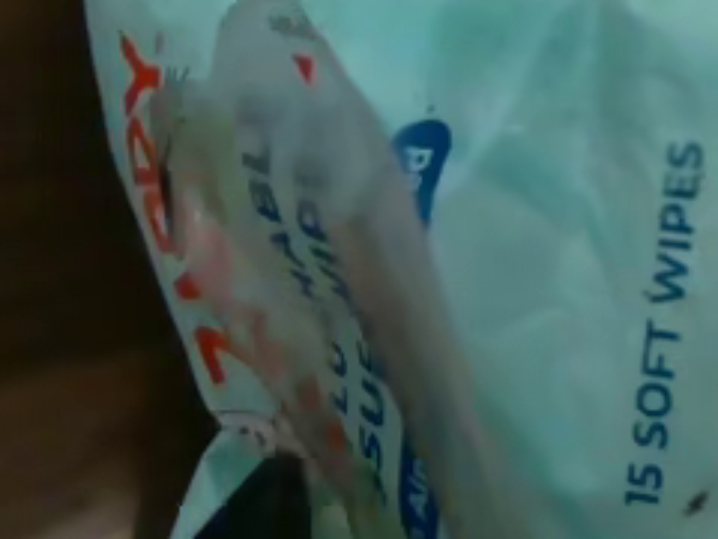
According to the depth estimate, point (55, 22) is 10 centimeters from the camera.
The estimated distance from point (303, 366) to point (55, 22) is 4 centimeters.
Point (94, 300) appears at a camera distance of 11 centimeters.
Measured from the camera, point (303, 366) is 9 centimeters away.
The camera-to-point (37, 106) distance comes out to 10 centimeters.
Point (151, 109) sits 10 centimeters from the camera.
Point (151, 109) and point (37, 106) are 1 centimeter apart.
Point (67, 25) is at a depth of 10 centimeters.
